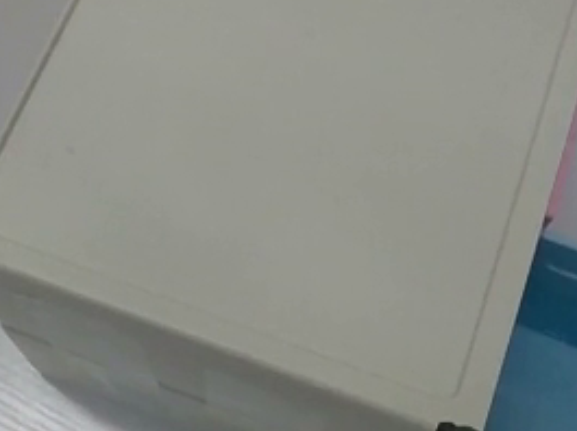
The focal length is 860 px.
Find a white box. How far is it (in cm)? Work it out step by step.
Pixel: (253, 216)
Opposite edges: (64, 23), (548, 190)
Apparent span = √((548 − 64)² + (190 − 23)²) = 512 px
Physical span ≈ 16.2 cm
Depth = focal length × physical span ÷ apparent span = 860 × 16.2 ÷ 512 = 27.2 cm
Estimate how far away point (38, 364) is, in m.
0.387
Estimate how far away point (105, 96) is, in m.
0.269
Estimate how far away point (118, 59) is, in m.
0.272
